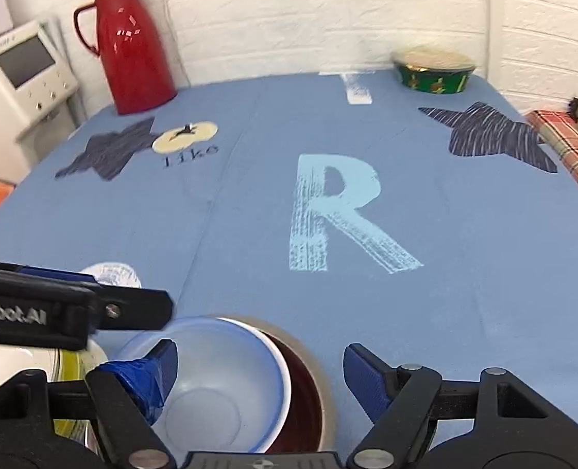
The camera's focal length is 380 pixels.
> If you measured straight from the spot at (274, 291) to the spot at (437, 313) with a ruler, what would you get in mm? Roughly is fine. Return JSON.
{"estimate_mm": 134}
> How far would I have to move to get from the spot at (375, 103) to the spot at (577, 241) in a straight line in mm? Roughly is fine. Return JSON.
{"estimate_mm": 397}
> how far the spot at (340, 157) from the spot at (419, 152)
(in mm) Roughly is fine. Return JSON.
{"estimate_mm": 103}
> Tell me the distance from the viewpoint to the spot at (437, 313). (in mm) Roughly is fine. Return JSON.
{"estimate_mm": 280}
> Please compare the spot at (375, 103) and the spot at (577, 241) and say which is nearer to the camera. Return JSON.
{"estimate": "spot at (577, 241)"}
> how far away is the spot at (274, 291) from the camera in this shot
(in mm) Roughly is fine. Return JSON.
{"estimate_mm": 319}
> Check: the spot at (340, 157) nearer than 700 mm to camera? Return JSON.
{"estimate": true}
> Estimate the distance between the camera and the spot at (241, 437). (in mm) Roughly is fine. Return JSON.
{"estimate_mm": 222}
